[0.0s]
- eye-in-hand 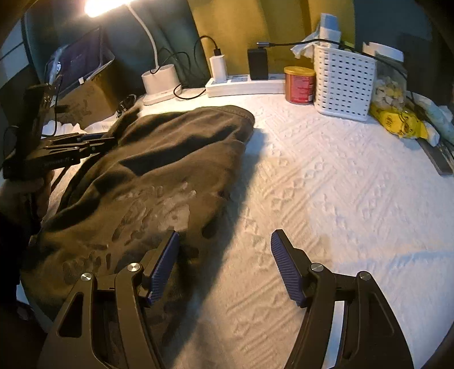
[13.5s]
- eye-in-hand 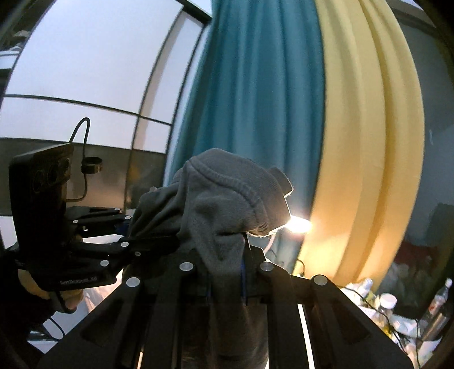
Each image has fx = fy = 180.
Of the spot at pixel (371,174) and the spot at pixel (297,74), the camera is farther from the spot at pixel (297,74).
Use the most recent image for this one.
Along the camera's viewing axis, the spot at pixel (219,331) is 0.072 metres out.
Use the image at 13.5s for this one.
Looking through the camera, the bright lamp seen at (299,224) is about 0.450 metres away.
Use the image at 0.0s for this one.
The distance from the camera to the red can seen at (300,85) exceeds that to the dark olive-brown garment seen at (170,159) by 0.058 metres.
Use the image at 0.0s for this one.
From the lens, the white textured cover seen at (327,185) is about 0.155 metres away.
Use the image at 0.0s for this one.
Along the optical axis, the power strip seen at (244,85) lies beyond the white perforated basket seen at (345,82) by 0.122 metres.
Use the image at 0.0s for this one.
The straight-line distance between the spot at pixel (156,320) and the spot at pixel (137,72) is 0.547 metres.
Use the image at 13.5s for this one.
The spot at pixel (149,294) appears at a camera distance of 0.061 metres.
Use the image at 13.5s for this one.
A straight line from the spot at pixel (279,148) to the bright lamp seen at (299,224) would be 0.234 metres long.
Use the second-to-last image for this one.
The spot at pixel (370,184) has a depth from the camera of 0.143 metres.
